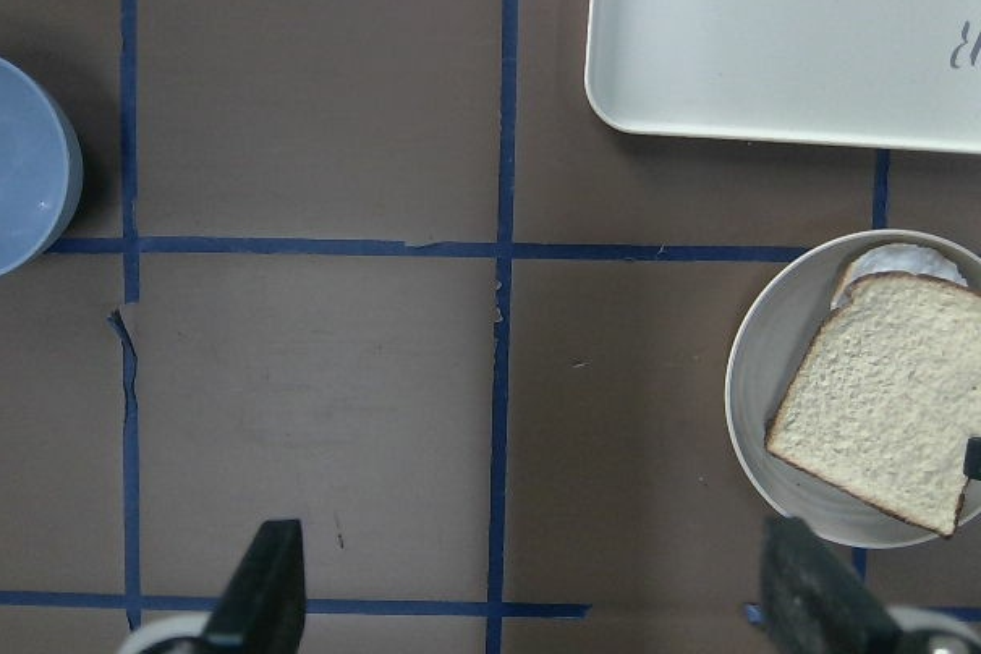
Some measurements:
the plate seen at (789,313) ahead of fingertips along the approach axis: 32.4 cm
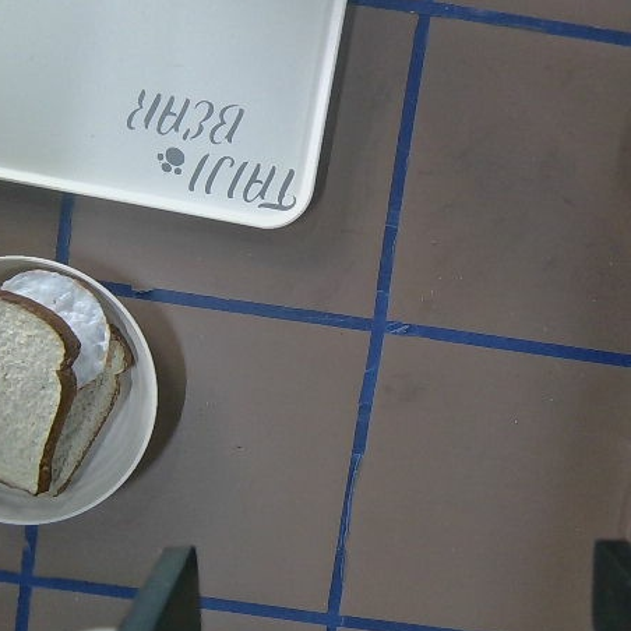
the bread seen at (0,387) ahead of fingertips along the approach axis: 29.8 cm
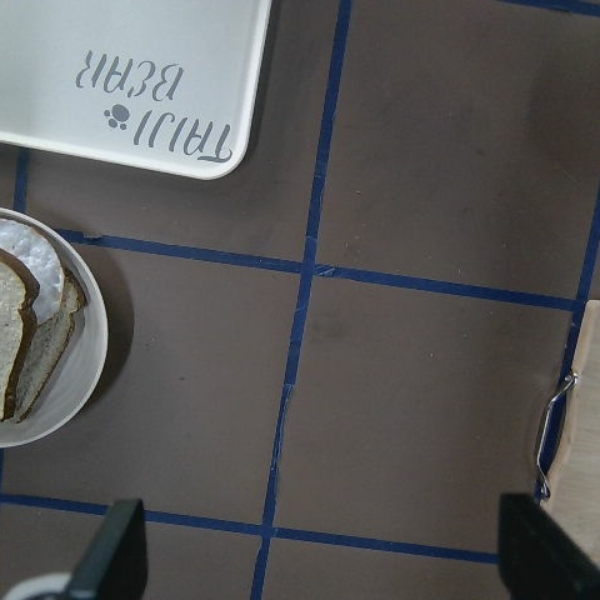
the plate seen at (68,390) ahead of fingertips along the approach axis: 32.6 cm
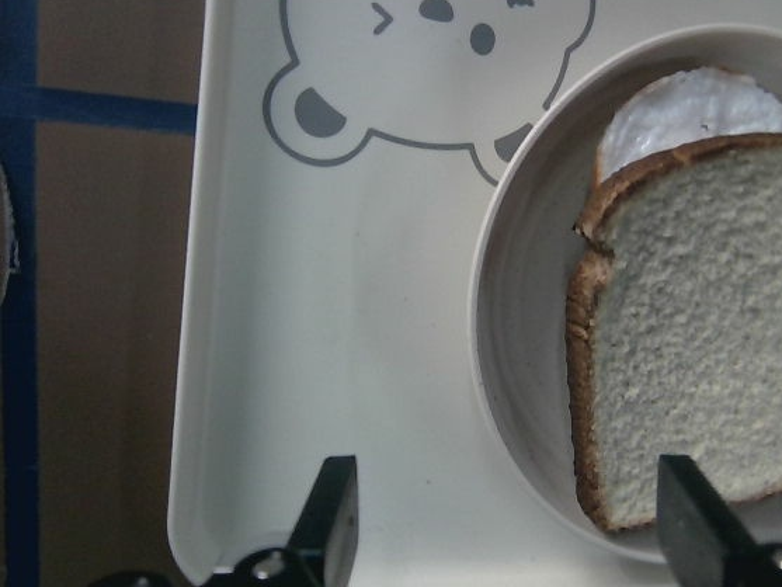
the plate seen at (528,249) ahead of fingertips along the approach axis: 6.7 cm
